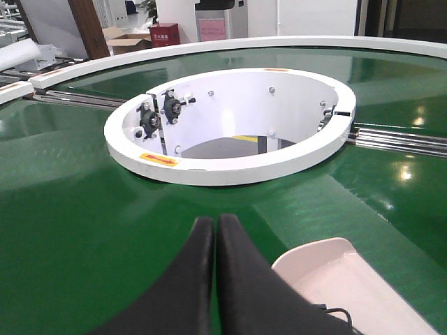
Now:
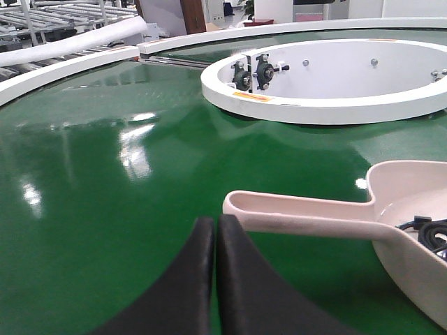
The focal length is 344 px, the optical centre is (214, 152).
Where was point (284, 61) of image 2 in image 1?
[190, 94]
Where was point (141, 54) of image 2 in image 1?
[36, 89]
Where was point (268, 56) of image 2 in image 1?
[174, 92]
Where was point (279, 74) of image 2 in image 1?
[187, 107]
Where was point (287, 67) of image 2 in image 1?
[193, 99]
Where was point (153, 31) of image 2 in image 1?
[48, 55]
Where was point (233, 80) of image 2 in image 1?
[140, 123]
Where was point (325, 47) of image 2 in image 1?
[227, 77]
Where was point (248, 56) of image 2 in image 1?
[153, 95]
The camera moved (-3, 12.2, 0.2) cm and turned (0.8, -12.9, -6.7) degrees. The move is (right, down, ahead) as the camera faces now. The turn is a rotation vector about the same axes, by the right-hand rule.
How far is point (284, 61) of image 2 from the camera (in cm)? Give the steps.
Same point in image 1: (190, 94)
Lens distortion: small
With the camera's turn undone = (190, 94) rotated by (-0.8, 12.9, 6.7) degrees = (274, 100)
Parallax in y = 100 − 61 = 39 px
Pixels from centre = 100 − 152 = -52 px
Depth = (focal length × move down − pixels from centre × move ahead) ÷ parallax = (344 × 12.2 − (-52) × 0.2) ÷ 39 = (4196.8 − (-10.4)) ÷ 39 = 4207.2 ÷ 39 = 107.9 cm
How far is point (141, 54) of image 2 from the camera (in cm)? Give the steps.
Same point in image 1: (36, 89)
Lens distortion: small
With the camera's turn undone = (36, 89) rotated by (-0.8, 12.9, 6.7) degrees = (133, 84)
Parallax in y = 84 − 54 = 30 px
Pixels from centre = 84 − 152 = -68 px
Depth = (focal length × move down − pixels from centre × move ahead) ÷ parallax = (344 × 12.2 − (-68) × 0.2) ÷ 30 = (4196.8 − (-13.6)) ÷ 30 = 4210.4 ÷ 30 = 140.3 cm
